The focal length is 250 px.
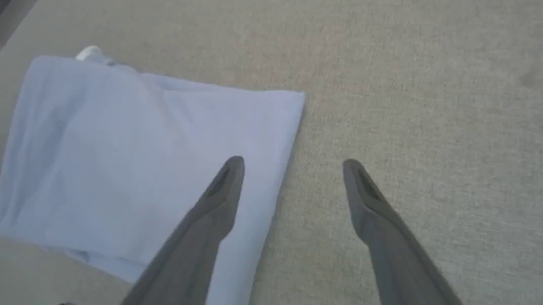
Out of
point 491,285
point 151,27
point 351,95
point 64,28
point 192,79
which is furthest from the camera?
point 64,28

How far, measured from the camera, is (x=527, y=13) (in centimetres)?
16.5

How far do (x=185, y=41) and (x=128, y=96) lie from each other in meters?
0.081

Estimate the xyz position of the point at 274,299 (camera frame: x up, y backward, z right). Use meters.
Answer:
(-0.099, -0.173, 0.002)

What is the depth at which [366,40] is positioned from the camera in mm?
194

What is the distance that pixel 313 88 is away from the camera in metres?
0.196

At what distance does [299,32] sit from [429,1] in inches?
4.28

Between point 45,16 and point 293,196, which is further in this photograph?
point 45,16

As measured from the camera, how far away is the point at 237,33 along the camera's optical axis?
0.239 metres

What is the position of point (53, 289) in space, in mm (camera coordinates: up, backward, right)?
(-132, -246, -210)

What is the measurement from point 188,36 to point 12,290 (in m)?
0.320

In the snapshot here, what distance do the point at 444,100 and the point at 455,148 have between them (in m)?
0.035

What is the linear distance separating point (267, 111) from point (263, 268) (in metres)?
0.116

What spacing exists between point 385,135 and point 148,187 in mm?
186

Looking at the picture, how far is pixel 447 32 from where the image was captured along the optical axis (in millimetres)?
177

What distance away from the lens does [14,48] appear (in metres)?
0.396

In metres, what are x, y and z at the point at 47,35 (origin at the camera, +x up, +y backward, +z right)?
(0.174, -0.368, -0.334)

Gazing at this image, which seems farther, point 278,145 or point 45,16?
point 45,16

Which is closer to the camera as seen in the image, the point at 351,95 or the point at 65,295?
the point at 351,95

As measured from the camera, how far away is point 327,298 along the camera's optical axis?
0.162m

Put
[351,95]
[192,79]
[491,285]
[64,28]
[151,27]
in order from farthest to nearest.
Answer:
[64,28] > [151,27] > [192,79] > [351,95] > [491,285]

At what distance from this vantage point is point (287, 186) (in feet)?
0.608

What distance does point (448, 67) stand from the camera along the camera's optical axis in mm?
169
